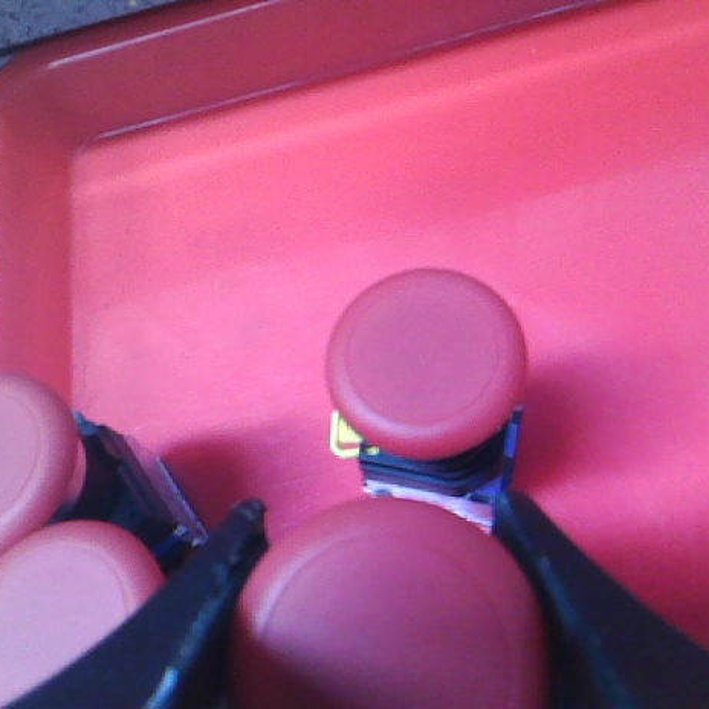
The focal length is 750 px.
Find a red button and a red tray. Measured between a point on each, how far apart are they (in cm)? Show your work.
Red button: at (427, 358), depth: about 14.2 cm
Red tray: at (647, 168), depth: about 24.1 cm
Difference across the image: about 9.7 cm
Depth difference = 24.1 - 14.2 = 9.9 cm
Total distance = sqrt(difference across the image^2 + depth difference^2) = sqrt(9.7^2 + 9.9^2) = 13.9 cm
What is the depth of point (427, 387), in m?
0.14
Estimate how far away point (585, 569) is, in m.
0.09
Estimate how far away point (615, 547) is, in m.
0.20
